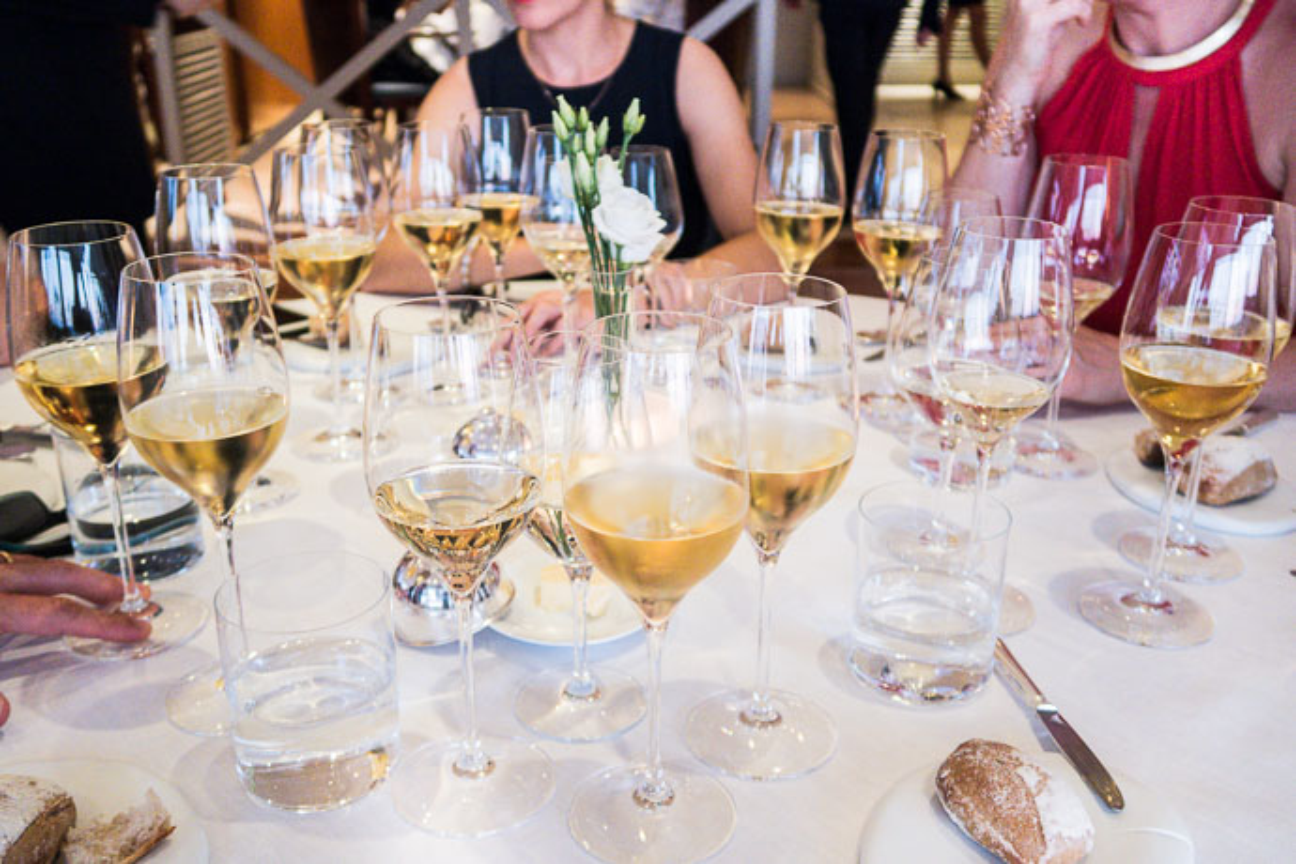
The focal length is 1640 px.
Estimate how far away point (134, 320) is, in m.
0.823
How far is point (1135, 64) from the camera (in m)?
1.572
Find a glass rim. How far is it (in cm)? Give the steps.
Position in the image: (301, 558)
Endpoints: (213, 605), (389, 581)
Size in the image = sqrt((389 - 213)^2 + (605 - 581)^2) = 178 px
Real size ≈ 8.3 cm
Distance from the camera = focal length * real size / size in the image = 1640 * 8.3 / 178 = 76.5 cm
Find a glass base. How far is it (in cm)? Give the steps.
Position in the image: (472, 793)
Endpoints: (391, 797), (553, 780)
Size in the image = sqrt((553 - 391)^2 + (797 - 780)^2) = 163 px
Real size ≈ 7.6 cm
Distance from the camera = focal length * real size / size in the image = 1640 * 7.6 / 163 = 76.5 cm
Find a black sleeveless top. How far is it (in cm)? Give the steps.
Position in the image: (613, 104)
Endpoints: (496, 42), (718, 235)
Size in the image = sqrt((718 - 496)^2 + (235 - 42)^2) = 294 px
Real size ≈ 34.6 cm
Distance from the camera = focal length * real size / size in the image = 1640 * 34.6 / 294 = 193.0 cm
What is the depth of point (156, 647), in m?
0.879
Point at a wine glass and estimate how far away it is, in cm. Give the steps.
Position in the image: (459, 519)
Endpoints: (444, 297), (478, 834)
Size in the image = sqrt((478 - 444)^2 + (834 - 297)^2) = 538 px
Real size ≈ 25.2 cm
Distance from the camera = focal length * real size / size in the image = 1640 * 25.2 / 538 = 76.8 cm
